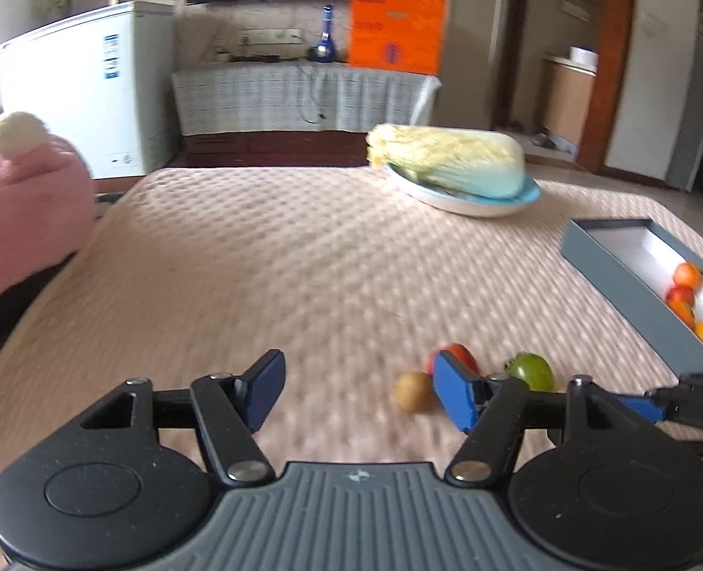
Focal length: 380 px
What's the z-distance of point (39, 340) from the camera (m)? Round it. 0.22 meters
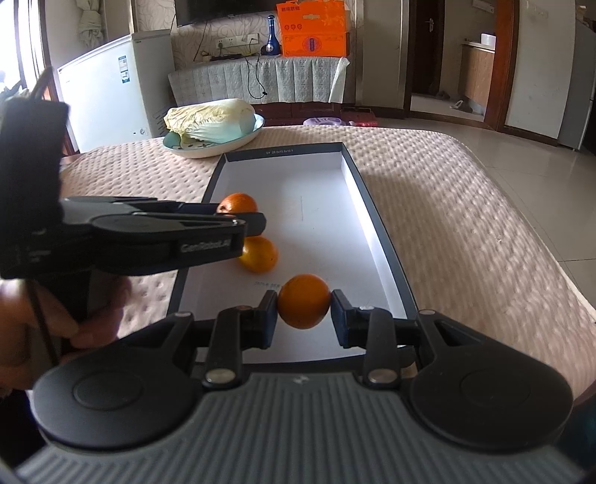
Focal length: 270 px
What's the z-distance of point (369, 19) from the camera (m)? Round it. 1.55 meters
